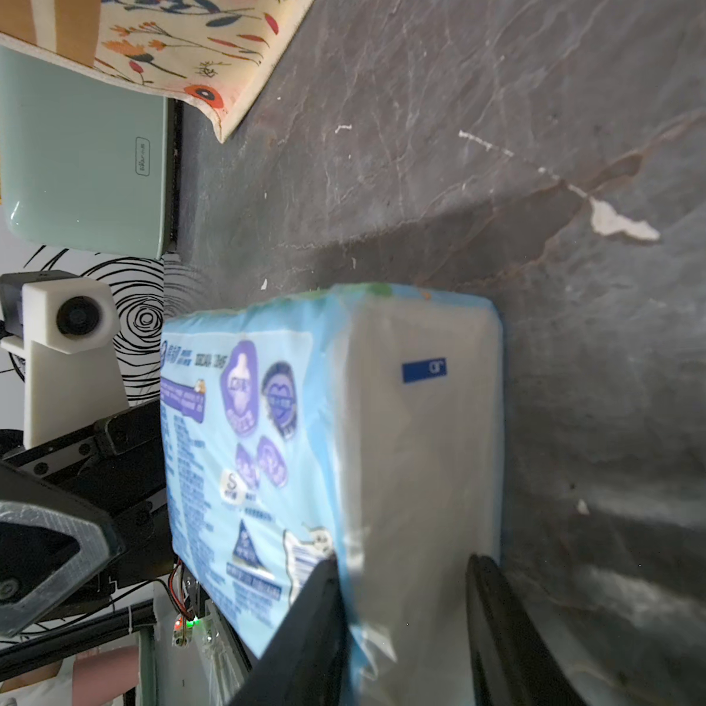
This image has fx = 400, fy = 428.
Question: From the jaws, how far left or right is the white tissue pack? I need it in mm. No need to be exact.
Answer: 15 to the left

